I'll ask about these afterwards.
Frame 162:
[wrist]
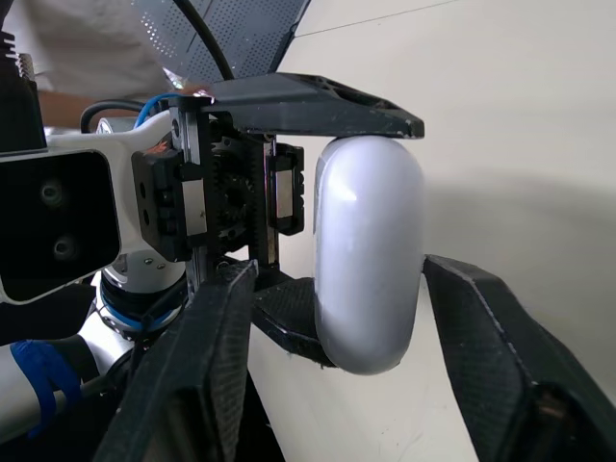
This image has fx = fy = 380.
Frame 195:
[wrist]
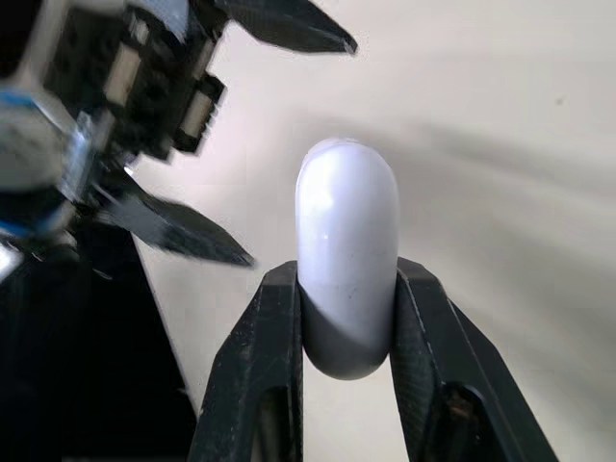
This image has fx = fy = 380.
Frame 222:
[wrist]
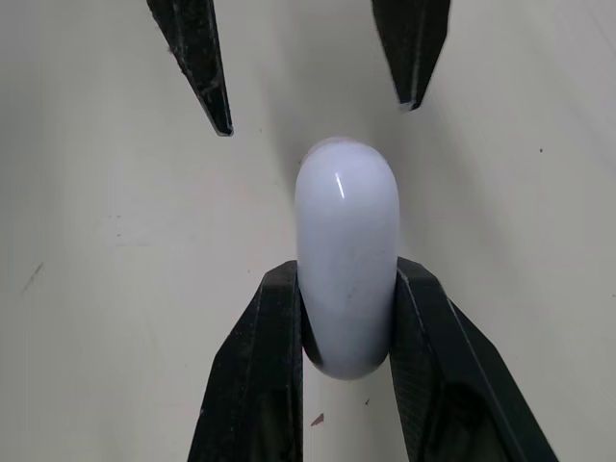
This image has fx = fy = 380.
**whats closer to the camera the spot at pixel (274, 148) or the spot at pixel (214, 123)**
The spot at pixel (214, 123).

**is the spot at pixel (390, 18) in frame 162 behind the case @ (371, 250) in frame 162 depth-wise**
Yes.

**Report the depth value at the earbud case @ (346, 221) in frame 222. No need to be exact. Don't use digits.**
Seven centimetres.

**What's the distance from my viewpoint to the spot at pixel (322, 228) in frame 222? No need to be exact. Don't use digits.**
Seven centimetres.

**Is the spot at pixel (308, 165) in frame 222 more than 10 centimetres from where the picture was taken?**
No.

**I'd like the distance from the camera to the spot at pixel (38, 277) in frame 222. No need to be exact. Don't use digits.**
Eighteen centimetres.

